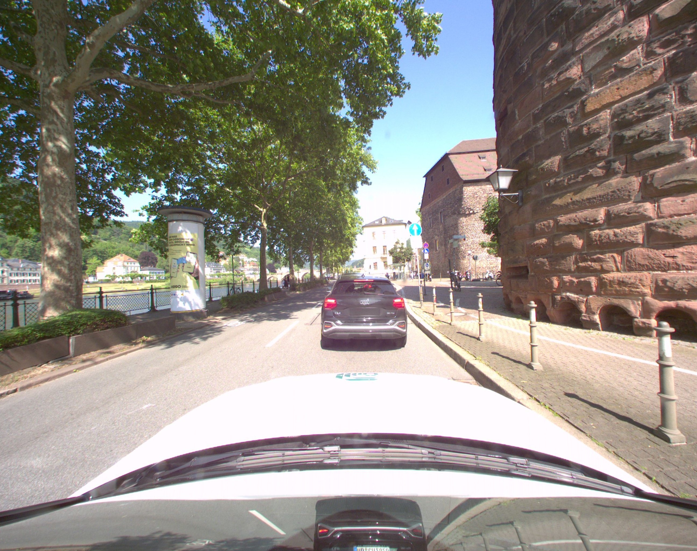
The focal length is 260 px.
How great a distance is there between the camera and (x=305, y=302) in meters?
15.2

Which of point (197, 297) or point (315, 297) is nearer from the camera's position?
point (197, 297)

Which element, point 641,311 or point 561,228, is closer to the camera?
point 641,311

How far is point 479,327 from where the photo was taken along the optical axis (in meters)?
6.02

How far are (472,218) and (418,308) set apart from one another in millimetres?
34245

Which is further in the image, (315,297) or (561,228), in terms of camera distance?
(315,297)

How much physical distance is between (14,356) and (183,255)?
5.89 metres

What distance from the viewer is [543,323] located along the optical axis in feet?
19.2

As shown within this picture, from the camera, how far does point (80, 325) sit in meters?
5.53

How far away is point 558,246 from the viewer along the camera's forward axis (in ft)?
18.3

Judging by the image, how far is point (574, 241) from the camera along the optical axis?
17.4 feet

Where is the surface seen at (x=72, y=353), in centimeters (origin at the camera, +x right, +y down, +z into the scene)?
(-574, 161, 533)

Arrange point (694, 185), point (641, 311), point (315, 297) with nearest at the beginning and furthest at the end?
point (694, 185) → point (641, 311) → point (315, 297)

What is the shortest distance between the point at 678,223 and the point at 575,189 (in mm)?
1621

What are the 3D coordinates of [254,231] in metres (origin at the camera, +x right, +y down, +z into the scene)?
(-9.85, -4.12, 25.87)

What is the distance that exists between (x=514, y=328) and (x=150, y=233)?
23549 mm

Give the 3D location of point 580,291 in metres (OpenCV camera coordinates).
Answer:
(4.64, 0.36, 5.31)

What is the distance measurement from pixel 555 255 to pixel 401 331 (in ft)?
12.7

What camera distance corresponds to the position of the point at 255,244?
28.5m

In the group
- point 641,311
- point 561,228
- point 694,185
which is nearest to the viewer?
point 694,185

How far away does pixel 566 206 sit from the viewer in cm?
545

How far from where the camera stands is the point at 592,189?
16.4 ft

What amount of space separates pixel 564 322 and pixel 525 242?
6.59 feet
